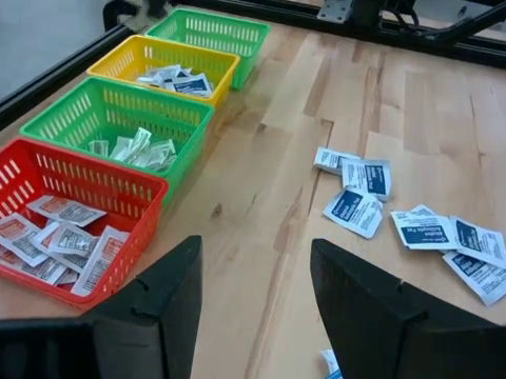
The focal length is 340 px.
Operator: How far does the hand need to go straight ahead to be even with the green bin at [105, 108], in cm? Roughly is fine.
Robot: around 30 centimetres
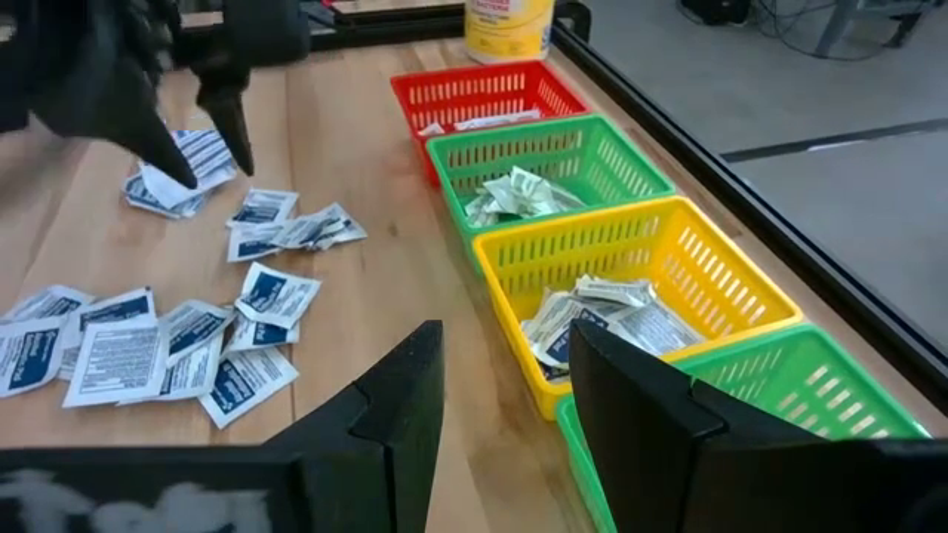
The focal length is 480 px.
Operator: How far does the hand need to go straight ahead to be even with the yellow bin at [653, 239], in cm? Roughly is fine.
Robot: around 23 centimetres
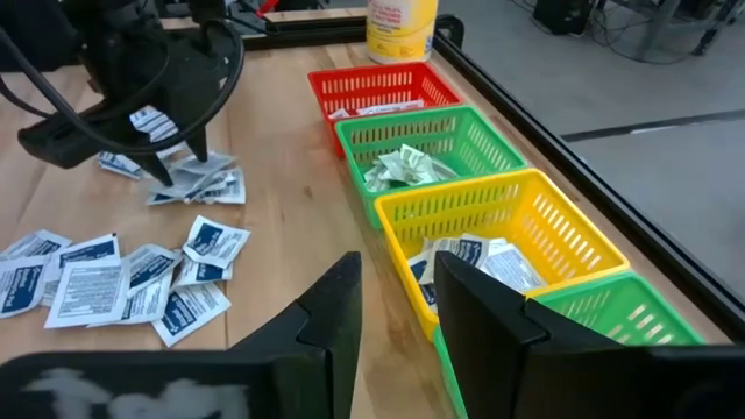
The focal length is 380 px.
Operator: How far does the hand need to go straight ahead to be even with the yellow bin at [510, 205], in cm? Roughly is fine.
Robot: around 23 centimetres
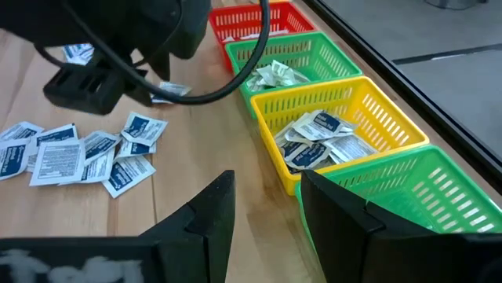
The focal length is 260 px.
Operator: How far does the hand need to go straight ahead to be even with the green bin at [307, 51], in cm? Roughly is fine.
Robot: around 32 centimetres
